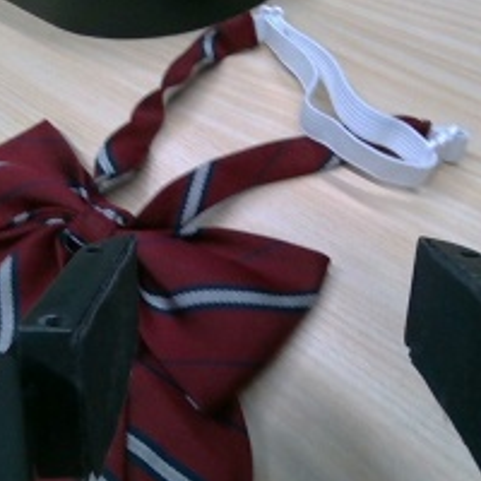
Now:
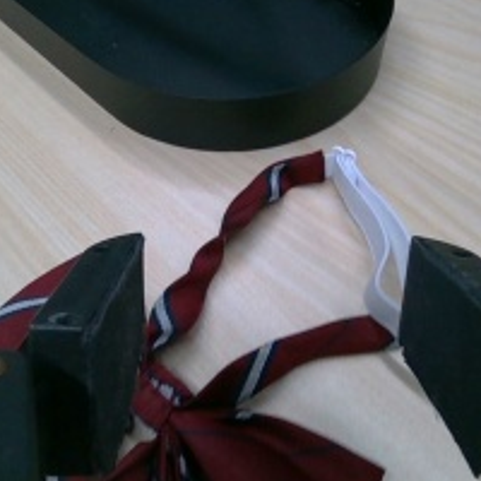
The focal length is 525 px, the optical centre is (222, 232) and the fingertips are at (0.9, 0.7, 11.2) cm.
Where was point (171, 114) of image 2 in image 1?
[104, 2]
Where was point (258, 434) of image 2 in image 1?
[206, 245]
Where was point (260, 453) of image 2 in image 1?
[206, 254]
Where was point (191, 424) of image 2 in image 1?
[134, 235]
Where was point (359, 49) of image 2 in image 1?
out of view
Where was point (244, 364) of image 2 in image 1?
[182, 184]
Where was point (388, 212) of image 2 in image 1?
[316, 48]
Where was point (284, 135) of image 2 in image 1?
[216, 11]
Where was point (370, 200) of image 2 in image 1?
[297, 42]
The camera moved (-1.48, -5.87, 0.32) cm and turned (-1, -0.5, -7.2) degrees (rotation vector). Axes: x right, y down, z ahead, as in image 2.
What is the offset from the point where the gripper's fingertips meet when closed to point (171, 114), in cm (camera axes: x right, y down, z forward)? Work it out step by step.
In image 1: (104, 2)
Lens distortion: small
With the camera's turn undone = (104, 2) rotated by (1, 0.5, 7.2) degrees = (138, -21)
Disparity in y = -21 - 114 = -135 px
Pixels from centre = -21 - 232 = -253 px
Depth = (focal length * move down - pixels from centre * move ahead) / disparity = (525 * (-5.87) - (-253) * 0.32) / (-135) = (-3081.75 - (-80.96)) / (-135) = -3000.79 / (-135) = 22.2 cm
Right of the camera = (x - centre x) * depth / focal length = (171 - 222) * 22.2 / 525 = -2.2 cm
Down from the camera = (y - centre y) * depth / focal length = (114 - 232) * 22.2 / 525 = -5.0 cm
Offset = (right, down, depth) - fingertips = (-2.2, -5.0, 22.2) - (0.9, 0.7, 11.2) = (-3.1, -5.7, 11.0) cm
Is that point where the fingertips would close? no
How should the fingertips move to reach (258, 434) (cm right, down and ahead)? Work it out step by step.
In image 1: (206, 245)
Lens distortion: small
With the camera's turn undone = (206, 245) rotated by (1, 0.5, 7.2) degrees = (210, 234)
Disparity in y = 234 - 434 = -200 px
Pixels from centre = 234 - 232 = 2 px
Depth = (focal length * move down - pixels from centre * move ahead) / disparity = (525 * (-5.87) - 2 * 0.32) / (-200) = (-3081.75 - 0.64) / (-200) = -3082.39 / (-200) = 15.4 cm
Right of the camera = (x - centre x) * depth / focal length = (258 - 222) * 15.4 / 525 = 1.1 cm
Down from the camera = (y - centre y) * depth / focal length = (434 - 232) * 15.4 / 525 = 5.9 cm
Offset = (right, down, depth) - fingertips = (1.1, 5.9, 15.4) - (0.9, 0.7, 11.2) = (0.2, 5.2, 4.2) cm
Is that point where the fingertips would close? no
